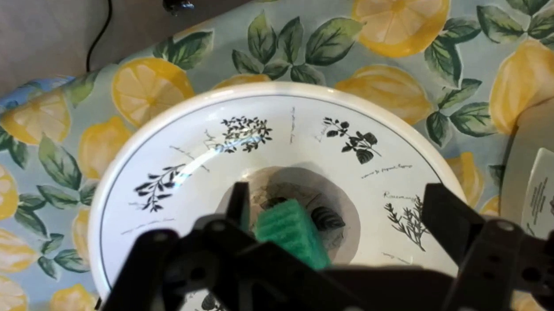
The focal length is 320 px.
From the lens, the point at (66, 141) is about 32.5cm away.
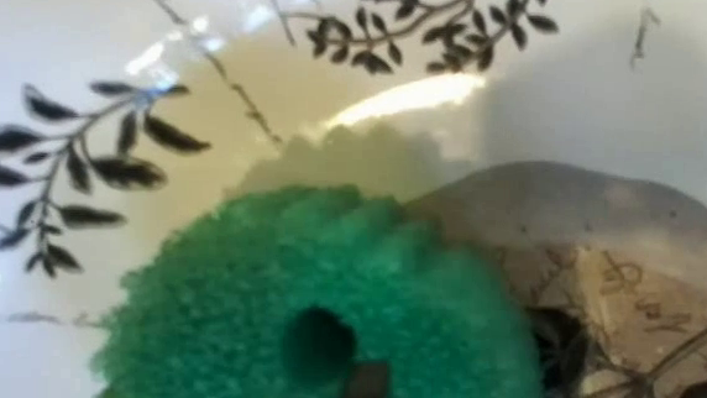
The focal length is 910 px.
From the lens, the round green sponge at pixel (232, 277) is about 18.1cm away.
